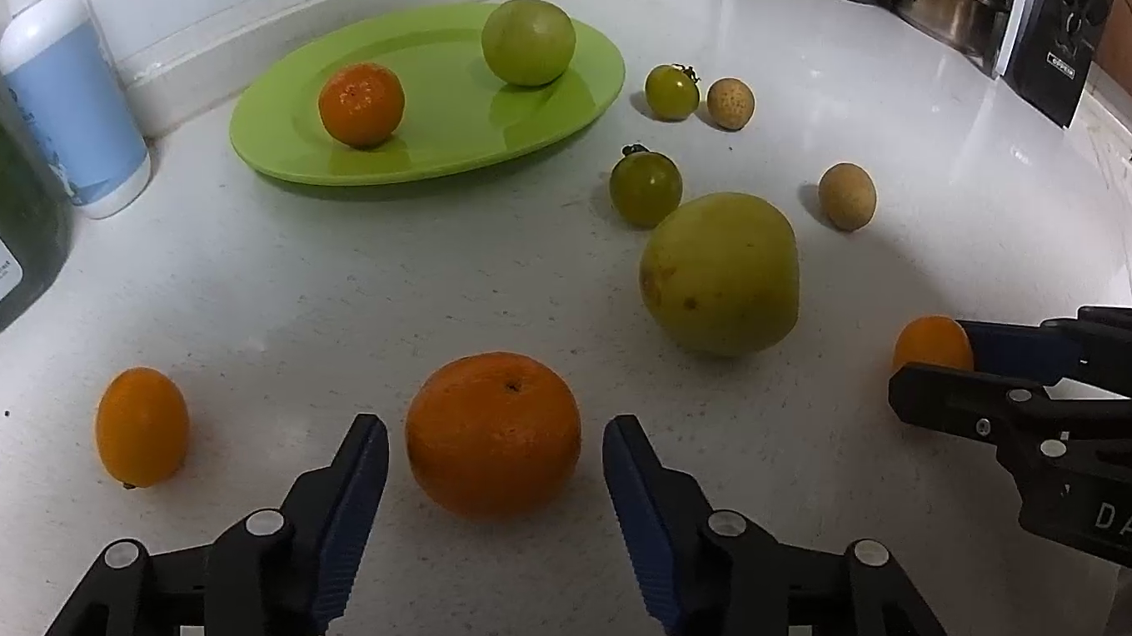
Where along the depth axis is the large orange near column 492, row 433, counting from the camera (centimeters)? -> Around 10.6 cm.
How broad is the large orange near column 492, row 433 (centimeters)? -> Around 4.0 cm.
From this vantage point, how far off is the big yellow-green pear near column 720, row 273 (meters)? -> Around 0.124 m.
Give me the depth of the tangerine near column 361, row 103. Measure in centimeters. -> Around 21.4 cm.
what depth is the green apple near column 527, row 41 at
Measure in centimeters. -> Around 23.6 cm.
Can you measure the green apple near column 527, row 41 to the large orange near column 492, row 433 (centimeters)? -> Around 20.6 cm.
